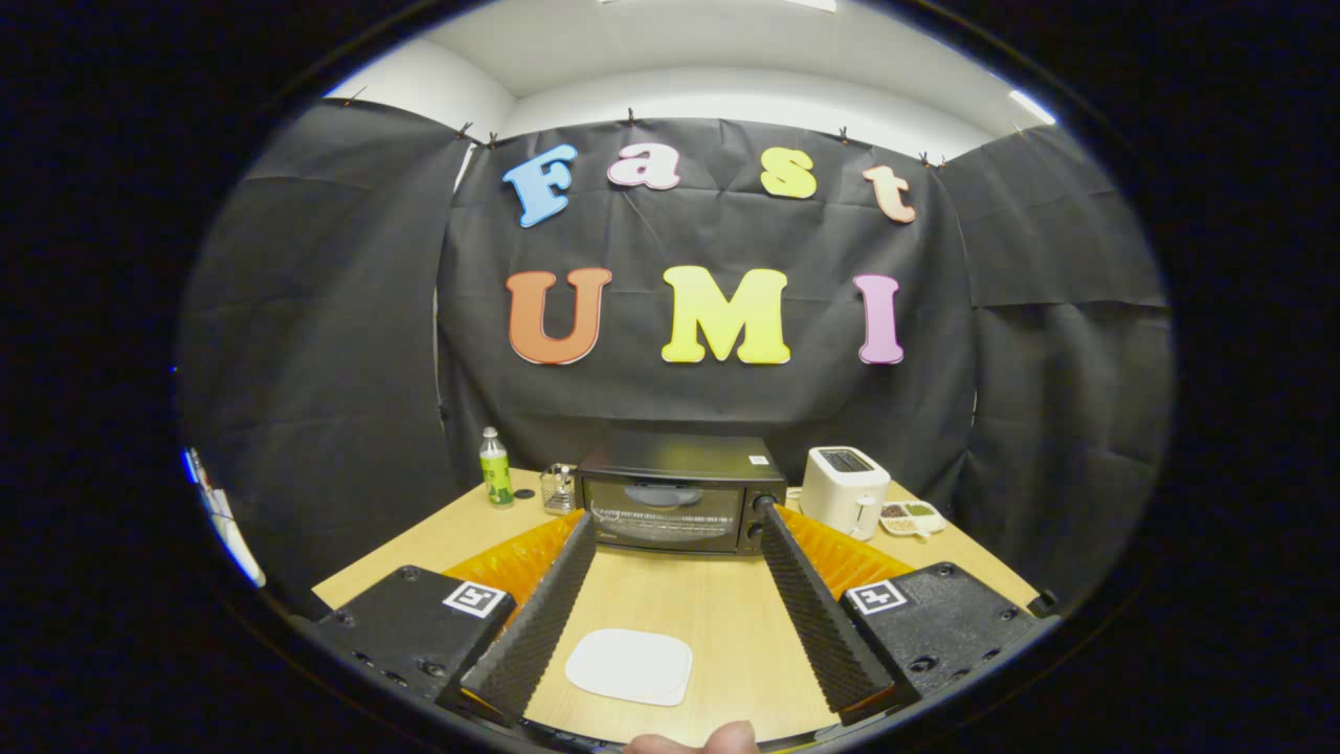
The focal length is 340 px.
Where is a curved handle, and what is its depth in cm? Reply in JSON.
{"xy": [653, 495], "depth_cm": 47.0}
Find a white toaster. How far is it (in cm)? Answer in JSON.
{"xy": [844, 488], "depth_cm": 50.6}
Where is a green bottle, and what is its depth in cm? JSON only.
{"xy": [490, 451], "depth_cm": 62.3}
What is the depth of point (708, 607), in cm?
39.7
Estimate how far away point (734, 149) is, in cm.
85.6
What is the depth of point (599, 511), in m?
0.517
